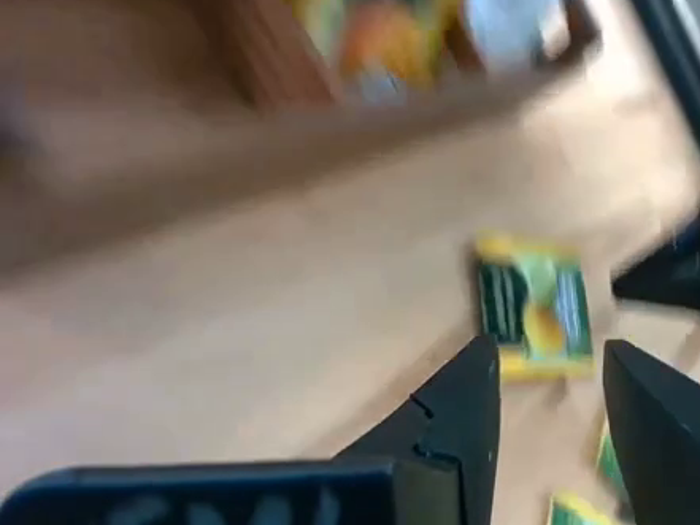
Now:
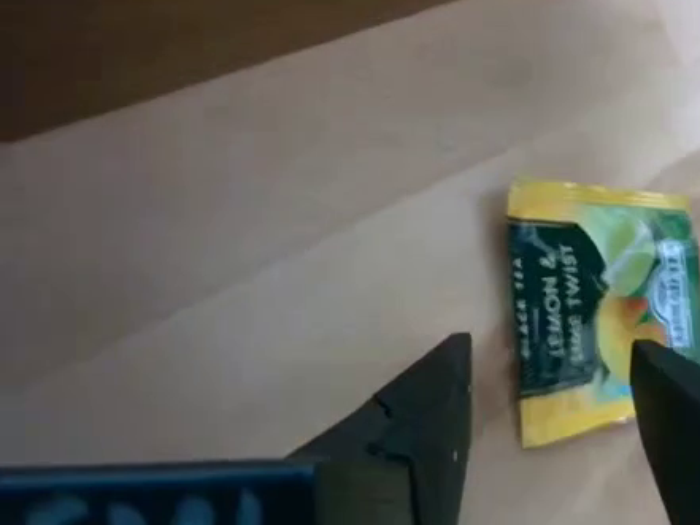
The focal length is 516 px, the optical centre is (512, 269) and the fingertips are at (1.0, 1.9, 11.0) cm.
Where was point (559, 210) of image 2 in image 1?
[503, 252]
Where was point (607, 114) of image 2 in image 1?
[530, 205]
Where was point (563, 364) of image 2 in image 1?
[505, 339]
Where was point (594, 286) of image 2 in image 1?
[522, 296]
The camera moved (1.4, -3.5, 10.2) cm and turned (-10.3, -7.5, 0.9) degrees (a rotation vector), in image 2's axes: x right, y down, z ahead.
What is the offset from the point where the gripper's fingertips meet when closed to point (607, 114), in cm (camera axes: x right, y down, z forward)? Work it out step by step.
In image 1: (530, 205)
Lens distortion: small
Without the rotation = (530, 205) rotated by (10.3, 7.5, -0.9) degrees = (599, 105)
Disparity in y = 105 - 114 = -9 px, too small to triangulate
Estimated depth: about 15.9 cm
Right of the camera = (x - centre x) * depth / focal length = (607 - 512) * 15.9 / 516 = 2.9 cm
Down from the camera = (y - centre y) * depth / focal length = (114 - 269) * 15.9 / 516 = -4.8 cm
Offset = (right, down, depth) - fingertips = (2.9, -4.8, 15.9) - (1.0, 1.9, 11.0) = (1.9, -6.7, 4.9) cm
Is that point where the fingertips would close? no
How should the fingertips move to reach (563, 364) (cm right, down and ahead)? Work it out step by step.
In image 1: (505, 339)
Lens distortion: small
Without the rotation = (505, 339) rotated by (10.3, 7.5, -0.9) degrees = (573, 245)
Disparity in y = 245 - 364 = -119 px
Pixels from centre = 245 - 269 = -24 px
Depth = (focal length * move down - pixels from centre * move ahead) / disparity = (516 * (-3.5) - (-24) * 10.2) / (-119) = (-1806 - (-244.8)) / (-119) = -1561.2 / (-119) = 13.1 cm
Right of the camera = (x - centre x) * depth / focal length = (563 - 512) * 13.1 / 516 = 1.3 cm
Down from the camera = (y - centre y) * depth / focal length = (364 - 269) * 13.1 / 516 = 2.4 cm
Offset = (right, down, depth) - fingertips = (1.3, 2.4, 13.1) - (1.0, 1.9, 11.0) = (0.3, 0.5, 2.1) cm
Is that point where the fingertips would close? no
